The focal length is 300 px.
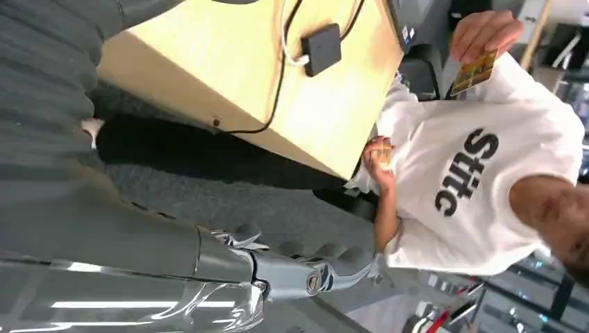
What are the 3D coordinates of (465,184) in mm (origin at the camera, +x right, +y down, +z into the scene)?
(413, 38, 723)

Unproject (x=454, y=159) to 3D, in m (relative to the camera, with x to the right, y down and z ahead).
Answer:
(0.399, -0.022, 0.748)

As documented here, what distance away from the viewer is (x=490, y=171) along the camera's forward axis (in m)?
0.69

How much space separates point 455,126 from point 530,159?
7.27 inches

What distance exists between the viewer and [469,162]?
725mm

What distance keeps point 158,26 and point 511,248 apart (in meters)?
0.78

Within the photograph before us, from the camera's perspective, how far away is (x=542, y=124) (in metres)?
0.66

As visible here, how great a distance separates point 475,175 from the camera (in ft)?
2.33

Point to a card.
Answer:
[474,71]

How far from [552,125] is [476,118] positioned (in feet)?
0.50

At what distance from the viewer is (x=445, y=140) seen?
30.86 inches

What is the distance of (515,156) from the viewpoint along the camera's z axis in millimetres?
666

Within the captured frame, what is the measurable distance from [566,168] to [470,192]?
7.16 inches

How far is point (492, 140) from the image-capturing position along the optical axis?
0.71 metres

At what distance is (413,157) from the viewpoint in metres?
0.83
